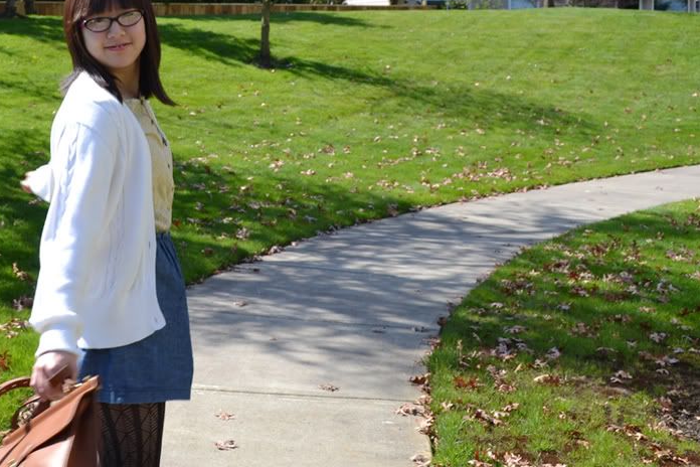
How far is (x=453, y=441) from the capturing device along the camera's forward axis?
542cm

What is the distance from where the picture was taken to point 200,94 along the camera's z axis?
19.9m

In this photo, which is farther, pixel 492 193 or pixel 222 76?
pixel 222 76

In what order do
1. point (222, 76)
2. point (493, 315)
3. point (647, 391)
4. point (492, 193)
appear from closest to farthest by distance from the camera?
point (647, 391)
point (493, 315)
point (492, 193)
point (222, 76)

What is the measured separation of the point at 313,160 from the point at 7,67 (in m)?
8.47

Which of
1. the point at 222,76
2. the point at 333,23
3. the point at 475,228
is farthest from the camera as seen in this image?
the point at 333,23

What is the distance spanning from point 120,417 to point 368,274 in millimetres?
6231

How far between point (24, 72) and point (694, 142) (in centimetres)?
1195

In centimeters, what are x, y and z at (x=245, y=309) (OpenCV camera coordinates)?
(-74, 54, 785)

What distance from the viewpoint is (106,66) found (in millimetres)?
3045

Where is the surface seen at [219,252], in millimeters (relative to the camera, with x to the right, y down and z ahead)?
(-1127, 161, 9536)

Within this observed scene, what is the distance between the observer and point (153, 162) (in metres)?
3.13

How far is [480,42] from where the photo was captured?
26612 mm

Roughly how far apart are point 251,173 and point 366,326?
6486mm

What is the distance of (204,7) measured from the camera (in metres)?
31.4

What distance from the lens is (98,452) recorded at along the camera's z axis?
279 cm

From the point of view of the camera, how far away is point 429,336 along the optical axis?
7.38 metres

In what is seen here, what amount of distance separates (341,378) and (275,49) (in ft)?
61.8

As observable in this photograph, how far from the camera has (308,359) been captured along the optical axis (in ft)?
22.2

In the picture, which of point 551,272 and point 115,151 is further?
point 551,272

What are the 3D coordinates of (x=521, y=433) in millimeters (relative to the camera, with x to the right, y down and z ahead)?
(868, 1011, 5617)

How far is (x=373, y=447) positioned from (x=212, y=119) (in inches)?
510
